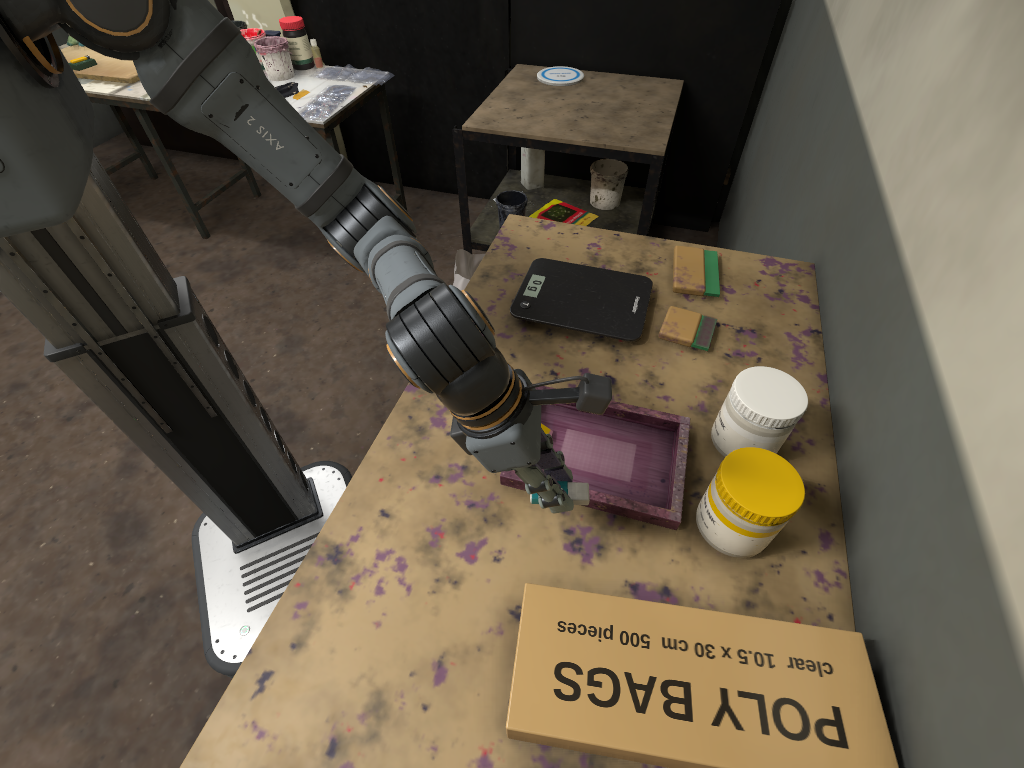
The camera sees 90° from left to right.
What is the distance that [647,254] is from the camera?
0.979 metres

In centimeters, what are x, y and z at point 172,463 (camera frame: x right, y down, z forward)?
(-66.1, 15.5, 99.7)

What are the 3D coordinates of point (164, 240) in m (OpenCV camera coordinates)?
(-1.774, -0.733, 2.614)

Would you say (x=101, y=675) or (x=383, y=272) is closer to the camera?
(x=383, y=272)

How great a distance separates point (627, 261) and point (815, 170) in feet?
1.659

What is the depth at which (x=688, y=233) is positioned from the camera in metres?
2.606

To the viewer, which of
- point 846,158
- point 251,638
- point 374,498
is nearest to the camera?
point 374,498

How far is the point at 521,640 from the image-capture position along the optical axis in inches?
18.88

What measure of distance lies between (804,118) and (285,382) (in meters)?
1.874

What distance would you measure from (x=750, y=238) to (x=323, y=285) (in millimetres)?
1785

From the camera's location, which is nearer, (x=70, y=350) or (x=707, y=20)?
(x=70, y=350)

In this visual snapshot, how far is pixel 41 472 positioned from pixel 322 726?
1.862 meters

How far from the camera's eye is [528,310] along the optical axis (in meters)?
0.850

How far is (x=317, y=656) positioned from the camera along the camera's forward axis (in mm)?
527

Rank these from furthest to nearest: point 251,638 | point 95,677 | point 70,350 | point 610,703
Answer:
point 95,677 → point 251,638 → point 70,350 → point 610,703

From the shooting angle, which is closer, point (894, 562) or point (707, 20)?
point (894, 562)

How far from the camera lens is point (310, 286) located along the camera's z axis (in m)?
2.356

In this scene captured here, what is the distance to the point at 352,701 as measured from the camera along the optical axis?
0.500m

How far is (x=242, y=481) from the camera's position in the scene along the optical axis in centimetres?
112.0

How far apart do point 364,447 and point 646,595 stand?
1374 mm

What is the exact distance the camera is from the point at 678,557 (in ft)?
1.940

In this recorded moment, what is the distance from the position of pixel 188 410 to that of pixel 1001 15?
124.7 cm

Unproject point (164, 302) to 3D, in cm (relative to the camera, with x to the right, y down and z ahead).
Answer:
(-53.3, -12.5, 78.6)
